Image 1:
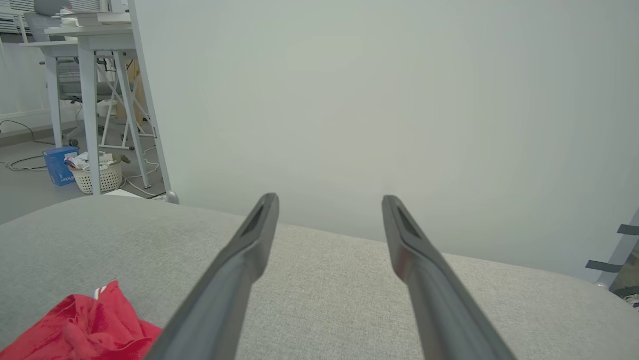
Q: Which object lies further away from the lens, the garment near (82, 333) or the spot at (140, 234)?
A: The spot at (140, 234) sits farther back.
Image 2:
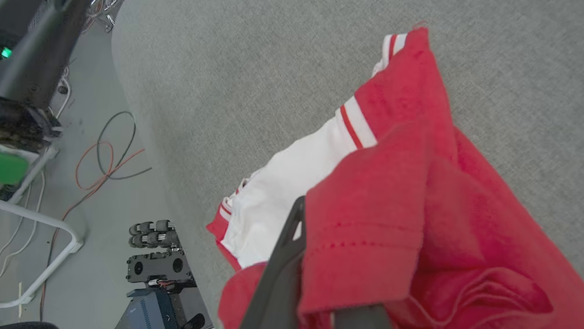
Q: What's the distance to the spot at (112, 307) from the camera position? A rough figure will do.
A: Maybe 38 inches.
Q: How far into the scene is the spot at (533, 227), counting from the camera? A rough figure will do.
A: The spot at (533, 227) sits about 5 inches away.
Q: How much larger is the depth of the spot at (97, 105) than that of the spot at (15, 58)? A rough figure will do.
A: 51 inches more distance.
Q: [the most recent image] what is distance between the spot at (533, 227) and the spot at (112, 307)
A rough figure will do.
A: Somewhere around 48 inches.
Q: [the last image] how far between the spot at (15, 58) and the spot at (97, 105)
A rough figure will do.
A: The distance is about 62 inches.
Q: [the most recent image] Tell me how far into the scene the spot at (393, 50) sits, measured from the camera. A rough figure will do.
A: I'd say 6 inches.
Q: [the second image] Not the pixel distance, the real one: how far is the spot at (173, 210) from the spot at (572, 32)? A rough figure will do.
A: Estimated: 12 inches.
